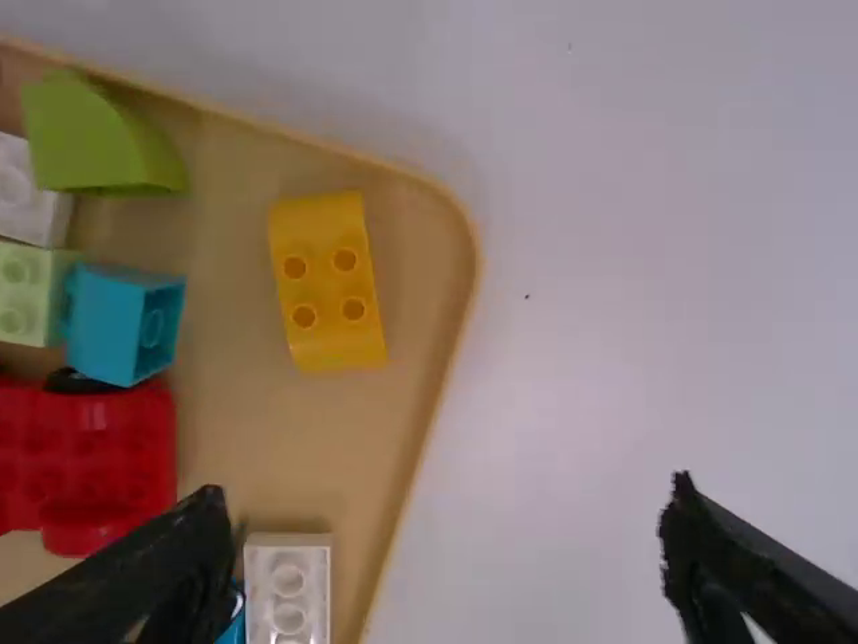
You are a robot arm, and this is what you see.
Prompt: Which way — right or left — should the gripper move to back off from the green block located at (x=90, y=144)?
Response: right

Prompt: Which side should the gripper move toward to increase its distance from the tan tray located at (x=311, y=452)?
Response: right

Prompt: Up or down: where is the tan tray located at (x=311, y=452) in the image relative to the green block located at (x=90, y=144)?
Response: down

